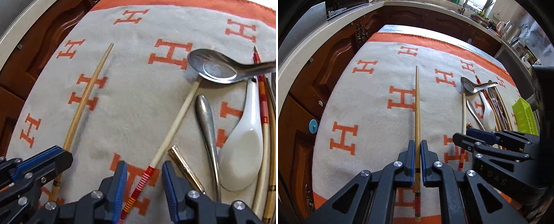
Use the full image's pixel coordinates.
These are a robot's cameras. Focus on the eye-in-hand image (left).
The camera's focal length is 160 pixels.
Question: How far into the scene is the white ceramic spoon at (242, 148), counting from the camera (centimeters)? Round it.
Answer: I'd estimate 10 centimeters.

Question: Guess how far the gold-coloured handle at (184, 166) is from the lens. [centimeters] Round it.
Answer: Looks like 11 centimeters.

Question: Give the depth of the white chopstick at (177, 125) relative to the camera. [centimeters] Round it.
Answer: Maybe 13 centimeters.

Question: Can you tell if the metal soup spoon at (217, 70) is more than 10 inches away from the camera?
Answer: No.

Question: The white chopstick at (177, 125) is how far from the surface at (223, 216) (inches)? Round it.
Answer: About 3 inches apart.

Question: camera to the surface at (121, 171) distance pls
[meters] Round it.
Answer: It's about 0.10 meters away.

